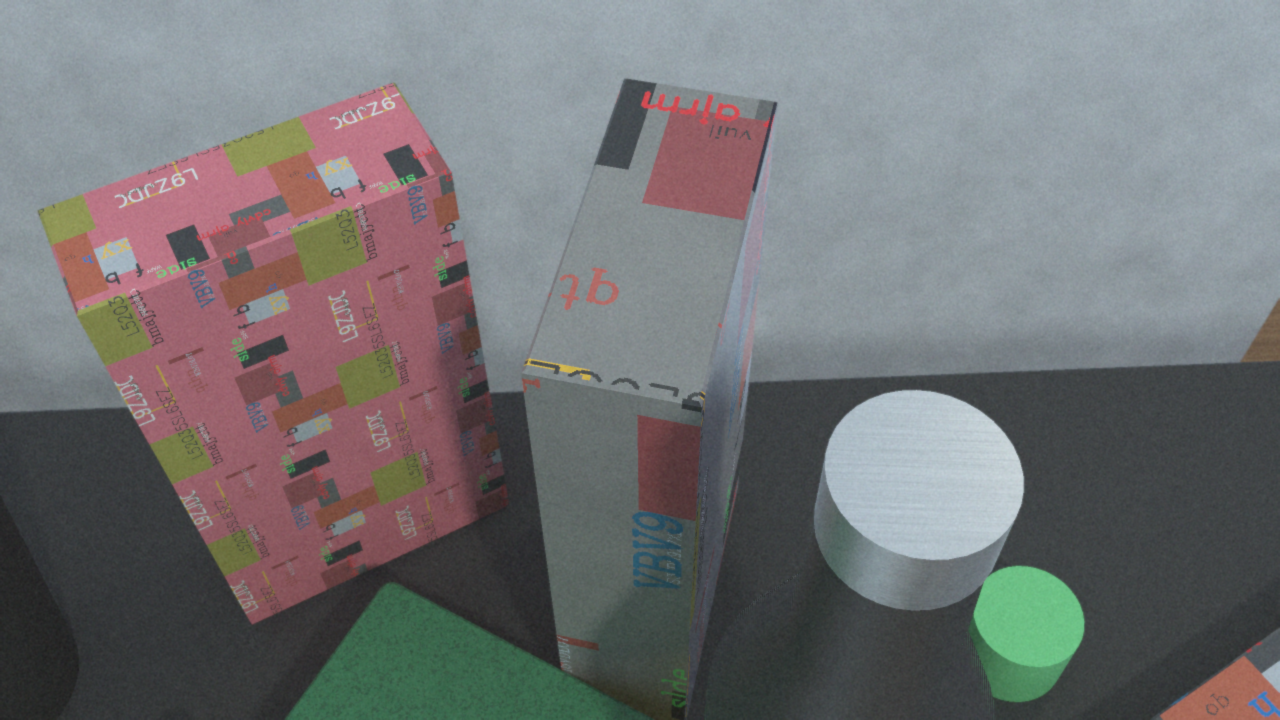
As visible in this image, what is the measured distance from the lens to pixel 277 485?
390 millimetres

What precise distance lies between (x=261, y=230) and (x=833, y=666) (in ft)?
0.56

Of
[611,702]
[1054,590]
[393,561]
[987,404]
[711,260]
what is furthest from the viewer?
[987,404]

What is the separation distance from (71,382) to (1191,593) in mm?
843

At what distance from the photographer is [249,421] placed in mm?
362

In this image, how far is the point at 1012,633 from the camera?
40.6 cm

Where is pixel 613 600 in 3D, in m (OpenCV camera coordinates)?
(-0.007, 0.063, 0.352)

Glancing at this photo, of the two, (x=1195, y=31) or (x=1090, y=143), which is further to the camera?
(x=1090, y=143)

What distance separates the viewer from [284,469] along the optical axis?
0.39 meters

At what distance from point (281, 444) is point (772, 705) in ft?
0.59

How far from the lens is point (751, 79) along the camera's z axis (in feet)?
2.62

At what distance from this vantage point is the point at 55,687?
41.2 centimetres

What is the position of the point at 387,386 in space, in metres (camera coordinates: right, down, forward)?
(-0.072, 0.008, 0.381)

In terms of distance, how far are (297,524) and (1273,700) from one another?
0.976ft

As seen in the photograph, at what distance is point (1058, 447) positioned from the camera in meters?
0.48

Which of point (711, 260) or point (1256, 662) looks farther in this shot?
point (1256, 662)

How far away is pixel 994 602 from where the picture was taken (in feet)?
1.35

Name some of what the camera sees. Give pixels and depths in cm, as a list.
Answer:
- box (649,386): 27.1 cm
